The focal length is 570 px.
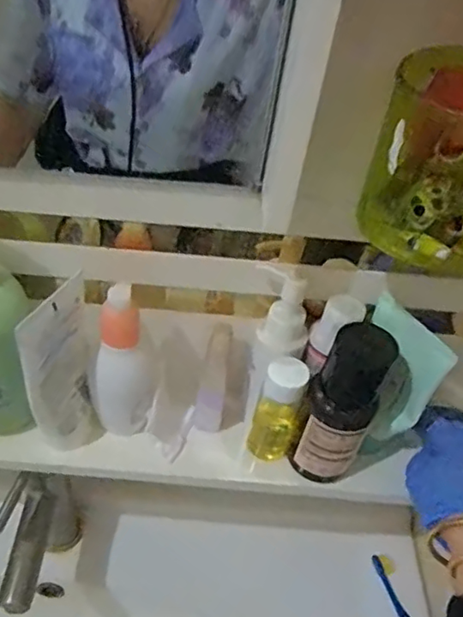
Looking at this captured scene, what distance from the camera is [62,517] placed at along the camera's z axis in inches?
23.41

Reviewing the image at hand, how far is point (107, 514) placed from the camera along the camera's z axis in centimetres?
62.3

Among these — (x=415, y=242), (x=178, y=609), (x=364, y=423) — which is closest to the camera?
(x=415, y=242)

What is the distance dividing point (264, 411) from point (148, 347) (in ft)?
0.351

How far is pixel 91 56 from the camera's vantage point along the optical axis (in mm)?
770

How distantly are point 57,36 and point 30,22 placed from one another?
0.052 metres

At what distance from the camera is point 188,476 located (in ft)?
1.447

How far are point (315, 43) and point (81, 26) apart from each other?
0.560 m

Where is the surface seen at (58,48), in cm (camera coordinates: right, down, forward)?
(-23.1, -33.9, 78.9)

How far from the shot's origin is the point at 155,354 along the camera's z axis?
467mm

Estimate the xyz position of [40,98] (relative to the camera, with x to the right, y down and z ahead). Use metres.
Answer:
(-0.279, -0.301, 0.854)

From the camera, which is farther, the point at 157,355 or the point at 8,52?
the point at 8,52

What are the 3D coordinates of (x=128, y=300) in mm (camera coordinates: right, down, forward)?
(-79, -5, 432)

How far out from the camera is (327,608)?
0.596 meters

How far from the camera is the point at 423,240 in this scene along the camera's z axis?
0.320m

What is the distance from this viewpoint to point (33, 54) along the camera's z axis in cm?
81.6

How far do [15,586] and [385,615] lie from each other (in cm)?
37.7

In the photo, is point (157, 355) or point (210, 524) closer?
point (157, 355)

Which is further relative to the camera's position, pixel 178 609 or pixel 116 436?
pixel 178 609

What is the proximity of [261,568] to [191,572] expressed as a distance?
0.268 ft

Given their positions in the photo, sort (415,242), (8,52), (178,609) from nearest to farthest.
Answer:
(415,242) → (178,609) → (8,52)

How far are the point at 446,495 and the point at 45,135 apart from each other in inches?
28.86

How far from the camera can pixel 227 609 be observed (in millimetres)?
614
